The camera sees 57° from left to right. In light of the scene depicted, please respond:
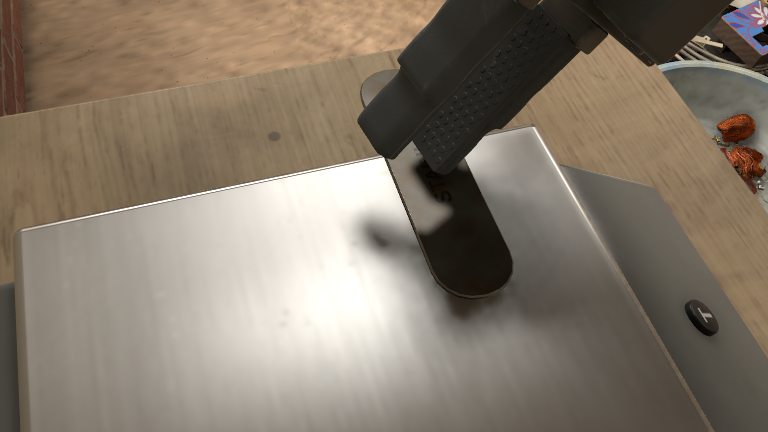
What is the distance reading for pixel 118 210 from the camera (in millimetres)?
282

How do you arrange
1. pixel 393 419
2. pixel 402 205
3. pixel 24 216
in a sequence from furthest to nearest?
pixel 24 216
pixel 402 205
pixel 393 419

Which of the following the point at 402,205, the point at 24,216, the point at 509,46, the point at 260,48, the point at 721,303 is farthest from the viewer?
the point at 260,48

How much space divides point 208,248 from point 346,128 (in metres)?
0.20

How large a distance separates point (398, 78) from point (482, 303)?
0.09 metres

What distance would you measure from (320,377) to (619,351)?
111 millimetres

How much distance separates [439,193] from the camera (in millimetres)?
296

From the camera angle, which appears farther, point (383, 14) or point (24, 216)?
point (383, 14)

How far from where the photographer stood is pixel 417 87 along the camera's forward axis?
0.812 ft

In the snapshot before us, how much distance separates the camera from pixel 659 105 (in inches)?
19.18

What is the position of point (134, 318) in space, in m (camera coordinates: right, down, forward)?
(-0.091, 0.037, 0.256)

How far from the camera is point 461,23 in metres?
0.24

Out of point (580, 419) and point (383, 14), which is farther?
point (383, 14)

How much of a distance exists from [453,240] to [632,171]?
0.713 feet

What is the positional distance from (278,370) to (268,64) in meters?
1.58

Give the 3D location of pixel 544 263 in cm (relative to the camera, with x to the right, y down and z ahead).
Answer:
(6.4, 1.9, 28.2)

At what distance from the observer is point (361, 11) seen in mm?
1895

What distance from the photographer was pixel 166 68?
172.0cm

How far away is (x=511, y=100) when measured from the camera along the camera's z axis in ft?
0.90

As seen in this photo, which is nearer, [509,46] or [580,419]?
[580,419]

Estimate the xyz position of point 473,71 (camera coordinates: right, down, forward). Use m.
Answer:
(0.032, -0.051, 0.248)

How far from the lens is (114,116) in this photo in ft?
1.47
